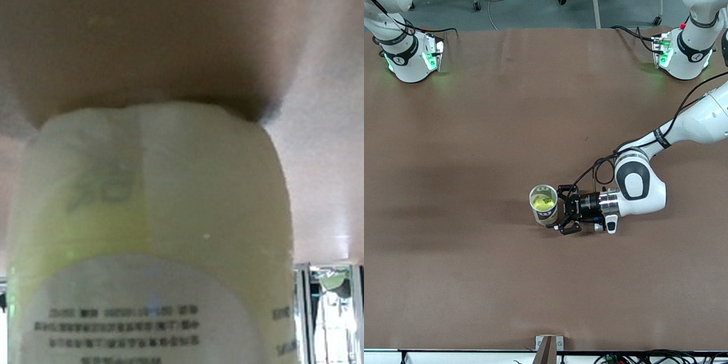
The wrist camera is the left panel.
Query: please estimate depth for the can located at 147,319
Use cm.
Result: 11.1
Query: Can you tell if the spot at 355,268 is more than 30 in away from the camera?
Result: Yes
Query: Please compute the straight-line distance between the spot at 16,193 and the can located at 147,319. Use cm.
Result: 4.8
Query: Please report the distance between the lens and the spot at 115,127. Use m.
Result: 0.124
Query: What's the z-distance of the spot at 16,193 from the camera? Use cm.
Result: 13.6
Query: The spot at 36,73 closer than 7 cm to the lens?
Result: No
